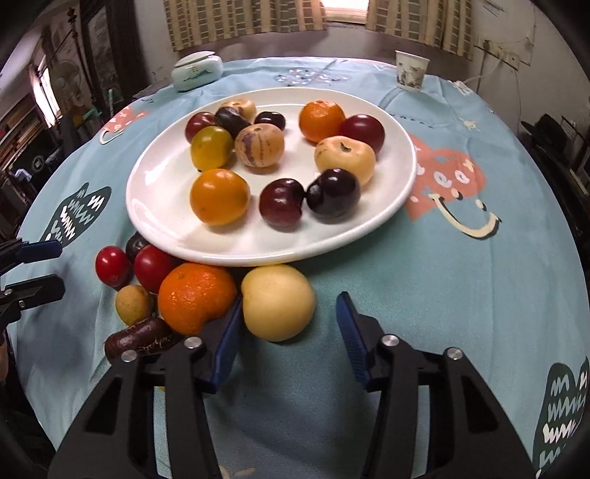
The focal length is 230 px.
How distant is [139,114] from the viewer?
0.372m

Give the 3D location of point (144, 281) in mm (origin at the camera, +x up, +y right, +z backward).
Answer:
(-26, -93, -119)

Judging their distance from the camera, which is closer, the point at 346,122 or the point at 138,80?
the point at 346,122

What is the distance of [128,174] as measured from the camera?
0.226 m

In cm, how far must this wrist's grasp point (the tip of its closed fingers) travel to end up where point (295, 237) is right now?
4.0

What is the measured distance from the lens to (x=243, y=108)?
8.36 inches

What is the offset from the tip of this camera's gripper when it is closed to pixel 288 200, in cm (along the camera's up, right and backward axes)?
(6.0, -0.3, -0.6)

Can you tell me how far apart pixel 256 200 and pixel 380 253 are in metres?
0.097

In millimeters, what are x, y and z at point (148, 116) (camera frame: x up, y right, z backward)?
(258, -299, -350)

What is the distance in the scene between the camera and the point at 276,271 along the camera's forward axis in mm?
105

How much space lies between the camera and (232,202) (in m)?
0.130

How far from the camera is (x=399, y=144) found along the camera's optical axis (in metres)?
0.167

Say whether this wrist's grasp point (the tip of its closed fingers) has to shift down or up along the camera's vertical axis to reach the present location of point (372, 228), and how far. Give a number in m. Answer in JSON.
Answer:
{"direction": "up", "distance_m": 0.043}

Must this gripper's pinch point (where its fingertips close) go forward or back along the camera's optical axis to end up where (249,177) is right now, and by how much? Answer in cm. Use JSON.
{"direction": "forward", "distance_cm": 5.5}

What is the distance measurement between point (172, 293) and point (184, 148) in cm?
18.9

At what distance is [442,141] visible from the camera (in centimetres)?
21.5

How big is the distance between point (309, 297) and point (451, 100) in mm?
503

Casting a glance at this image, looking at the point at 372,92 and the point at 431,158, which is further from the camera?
the point at 372,92

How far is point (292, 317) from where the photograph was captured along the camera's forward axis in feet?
0.325

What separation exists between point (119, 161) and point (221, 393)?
0.337 meters

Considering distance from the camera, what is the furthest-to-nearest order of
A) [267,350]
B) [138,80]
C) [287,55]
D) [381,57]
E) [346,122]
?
[138,80] > [287,55] > [381,57] > [346,122] > [267,350]

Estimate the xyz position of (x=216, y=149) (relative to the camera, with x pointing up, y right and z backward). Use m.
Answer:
(0.076, -0.063, -0.170)

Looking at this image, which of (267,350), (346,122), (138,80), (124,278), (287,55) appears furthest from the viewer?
(138,80)

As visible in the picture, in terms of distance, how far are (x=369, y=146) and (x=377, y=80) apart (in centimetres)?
35.5

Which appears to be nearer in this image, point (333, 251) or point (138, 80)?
point (333, 251)

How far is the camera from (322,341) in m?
0.113

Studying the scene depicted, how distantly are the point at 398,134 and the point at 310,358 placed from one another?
0.190 meters
